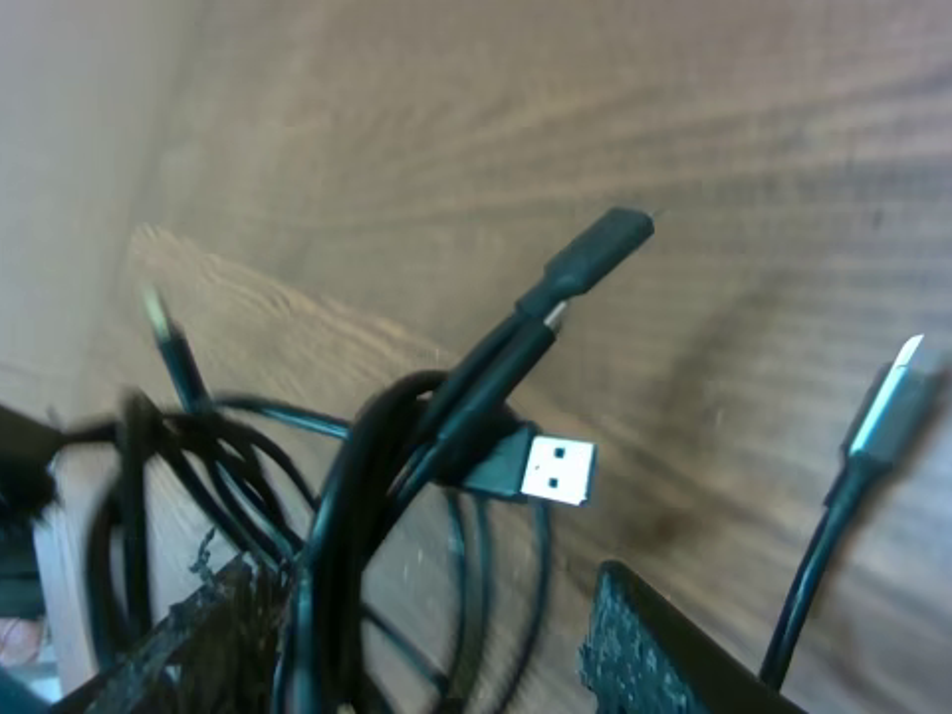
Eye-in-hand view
[request] If the robot pushed the USB-A plug at (x=552, y=471) sideways toward the silver-tipped plug at (x=889, y=397), would it push to the left or right, as seen by the camera? Return JSON.
[reply] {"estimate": "right"}
[request] Starting from the centre of the picture, which direction leads away from the silver-tipped plug at (x=889, y=397), left or right? Return JSON.
[reply] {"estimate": "left"}
